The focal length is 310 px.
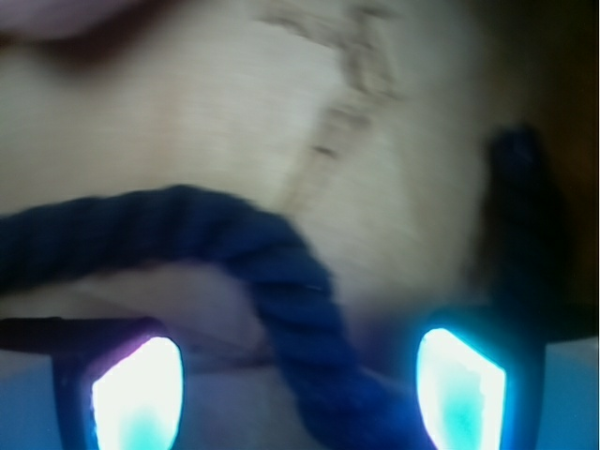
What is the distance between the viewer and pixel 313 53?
10.0 centimetres

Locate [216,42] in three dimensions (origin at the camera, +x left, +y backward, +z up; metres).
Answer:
(0.022, -0.098, 0.061)

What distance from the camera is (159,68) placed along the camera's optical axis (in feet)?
0.322

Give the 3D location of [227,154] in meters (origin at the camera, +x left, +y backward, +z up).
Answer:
(0.019, -0.102, 0.025)

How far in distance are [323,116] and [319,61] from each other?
0.060 feet

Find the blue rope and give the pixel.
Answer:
(234,254)

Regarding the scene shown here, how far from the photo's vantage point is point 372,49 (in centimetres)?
9.9

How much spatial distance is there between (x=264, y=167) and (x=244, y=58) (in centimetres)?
3.6

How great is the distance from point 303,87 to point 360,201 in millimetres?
42

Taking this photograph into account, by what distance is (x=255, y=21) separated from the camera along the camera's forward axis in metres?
0.097

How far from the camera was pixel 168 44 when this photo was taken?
0.319 feet

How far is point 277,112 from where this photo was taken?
3.99 inches

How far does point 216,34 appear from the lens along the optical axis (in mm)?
97

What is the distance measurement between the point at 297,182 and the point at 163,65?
5.8 cm

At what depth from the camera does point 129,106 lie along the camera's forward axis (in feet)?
0.321
